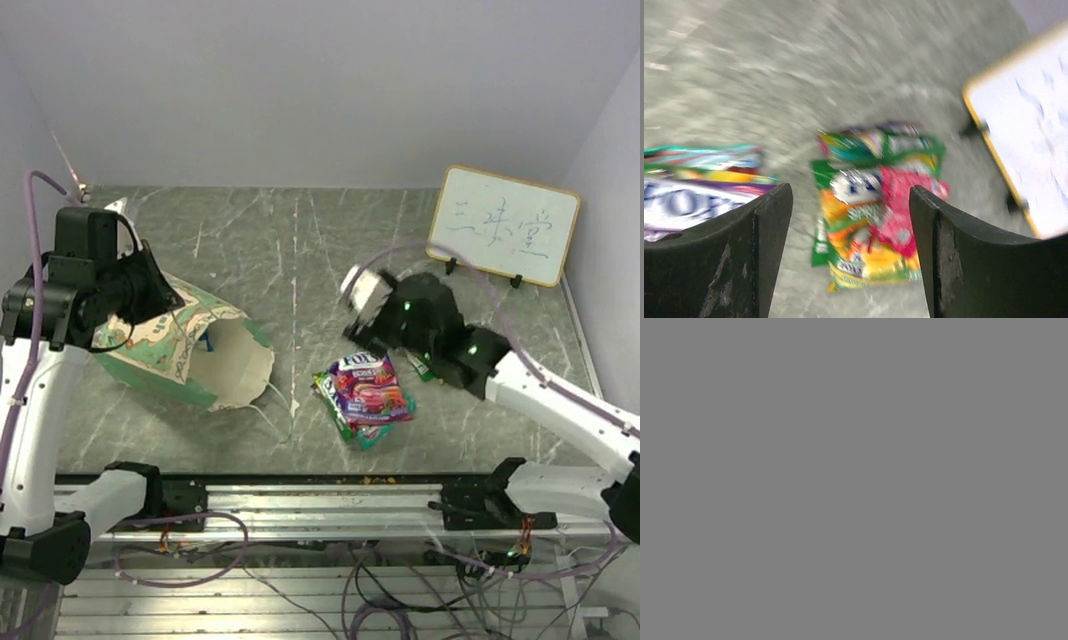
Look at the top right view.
What is the separation between the fingertips and the green-yellow packet at (866, 226)? No need to be exact. Approximately 120 millimetres
